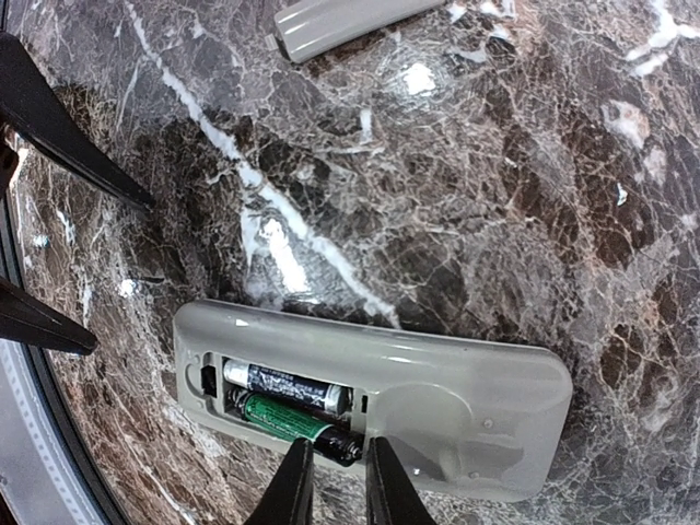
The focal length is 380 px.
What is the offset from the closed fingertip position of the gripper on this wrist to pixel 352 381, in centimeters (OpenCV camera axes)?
(0.3, -2.0, 0.5)

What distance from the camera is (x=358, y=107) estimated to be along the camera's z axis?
113 millimetres

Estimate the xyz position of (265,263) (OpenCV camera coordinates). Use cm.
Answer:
(-2.6, 0.0, 13.0)

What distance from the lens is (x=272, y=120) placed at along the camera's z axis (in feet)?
0.409

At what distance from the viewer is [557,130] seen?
92 millimetres

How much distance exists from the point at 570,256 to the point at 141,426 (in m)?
0.207

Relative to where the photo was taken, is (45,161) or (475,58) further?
(45,161)

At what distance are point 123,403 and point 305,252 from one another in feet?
0.469

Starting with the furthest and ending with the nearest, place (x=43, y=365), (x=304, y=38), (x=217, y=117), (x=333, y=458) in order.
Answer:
(x=43, y=365), (x=217, y=117), (x=304, y=38), (x=333, y=458)

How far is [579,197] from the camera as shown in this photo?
0.091m

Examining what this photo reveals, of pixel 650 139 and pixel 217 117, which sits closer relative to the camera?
pixel 650 139

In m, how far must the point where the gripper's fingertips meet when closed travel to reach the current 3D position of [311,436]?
0.009

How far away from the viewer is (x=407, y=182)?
10.9cm

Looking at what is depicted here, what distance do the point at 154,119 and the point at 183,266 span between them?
2.71 inches

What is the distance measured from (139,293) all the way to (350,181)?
0.113 meters

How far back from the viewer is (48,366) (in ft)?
0.685

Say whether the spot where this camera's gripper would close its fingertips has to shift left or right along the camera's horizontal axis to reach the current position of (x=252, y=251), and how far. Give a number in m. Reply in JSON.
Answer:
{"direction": "left", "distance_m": 0.032}

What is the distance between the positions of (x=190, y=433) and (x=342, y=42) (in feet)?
0.568

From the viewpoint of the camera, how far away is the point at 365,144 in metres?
0.113

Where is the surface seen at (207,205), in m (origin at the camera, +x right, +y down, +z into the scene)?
(-0.051, -0.023, 0.138)

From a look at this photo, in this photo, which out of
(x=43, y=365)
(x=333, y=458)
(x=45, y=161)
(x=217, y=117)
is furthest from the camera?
(x=43, y=365)

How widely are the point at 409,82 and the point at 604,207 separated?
0.070m

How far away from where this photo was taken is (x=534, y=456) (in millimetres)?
83

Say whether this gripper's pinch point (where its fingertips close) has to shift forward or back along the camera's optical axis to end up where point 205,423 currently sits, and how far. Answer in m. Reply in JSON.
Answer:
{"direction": "forward", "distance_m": 0.029}

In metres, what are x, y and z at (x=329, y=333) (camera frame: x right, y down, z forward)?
(-0.003, 0.020, 0.104)

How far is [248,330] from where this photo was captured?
0.367 ft

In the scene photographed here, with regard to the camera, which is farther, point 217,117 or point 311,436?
point 217,117
